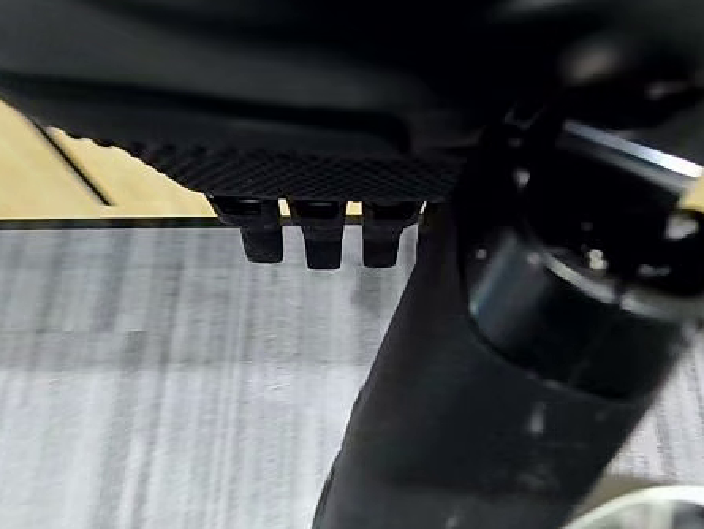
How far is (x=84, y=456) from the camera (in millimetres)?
619

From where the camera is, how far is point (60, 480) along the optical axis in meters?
0.608

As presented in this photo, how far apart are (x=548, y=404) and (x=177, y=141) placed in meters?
0.055

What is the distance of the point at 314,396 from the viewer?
0.634m

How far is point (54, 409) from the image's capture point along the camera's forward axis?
0.650 meters

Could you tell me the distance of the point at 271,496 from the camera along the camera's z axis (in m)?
0.582

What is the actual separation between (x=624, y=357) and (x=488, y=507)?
27 millimetres

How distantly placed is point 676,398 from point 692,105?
0.723m

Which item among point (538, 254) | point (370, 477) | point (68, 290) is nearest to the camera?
point (538, 254)

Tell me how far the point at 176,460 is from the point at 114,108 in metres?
0.648

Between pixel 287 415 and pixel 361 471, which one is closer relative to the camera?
pixel 361 471

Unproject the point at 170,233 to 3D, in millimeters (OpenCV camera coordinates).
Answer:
(-279, -45, 762)

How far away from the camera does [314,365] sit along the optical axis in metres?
0.654

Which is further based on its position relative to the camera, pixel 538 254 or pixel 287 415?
pixel 287 415

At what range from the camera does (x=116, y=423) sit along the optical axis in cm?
63.6

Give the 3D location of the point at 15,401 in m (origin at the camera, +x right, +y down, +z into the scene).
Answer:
(-0.463, 0.190, 0.658)

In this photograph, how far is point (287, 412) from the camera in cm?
62.7

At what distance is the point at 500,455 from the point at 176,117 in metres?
0.054

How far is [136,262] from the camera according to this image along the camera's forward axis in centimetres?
74.3

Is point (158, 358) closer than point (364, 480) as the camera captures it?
No

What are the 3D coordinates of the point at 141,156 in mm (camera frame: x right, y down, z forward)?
(-31, -15, 74)

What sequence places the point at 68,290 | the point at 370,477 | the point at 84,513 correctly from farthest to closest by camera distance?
1. the point at 68,290
2. the point at 84,513
3. the point at 370,477

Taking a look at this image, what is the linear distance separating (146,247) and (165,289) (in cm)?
7.9
